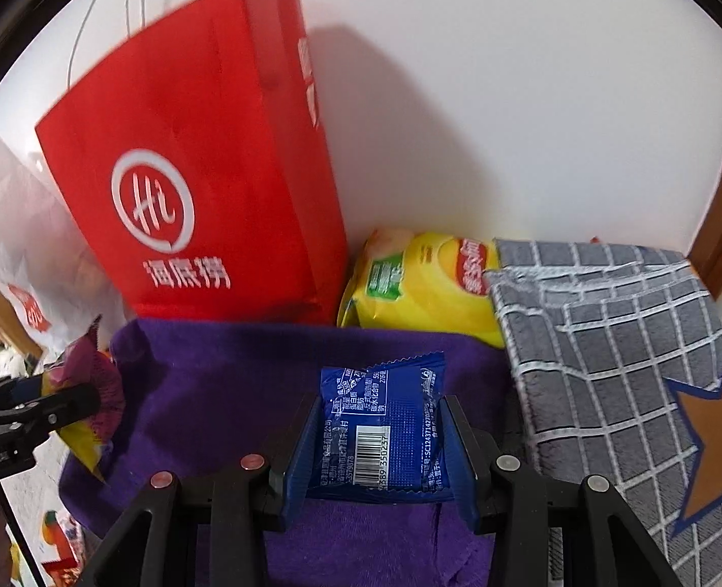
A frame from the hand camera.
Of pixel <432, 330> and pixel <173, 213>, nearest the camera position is pixel <173, 213>.
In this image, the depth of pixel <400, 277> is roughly 244 mm.
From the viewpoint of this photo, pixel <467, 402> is 180 mm away.
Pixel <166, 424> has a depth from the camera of 212 mm.
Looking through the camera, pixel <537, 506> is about 50 mm away.
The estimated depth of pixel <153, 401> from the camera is 229 mm.
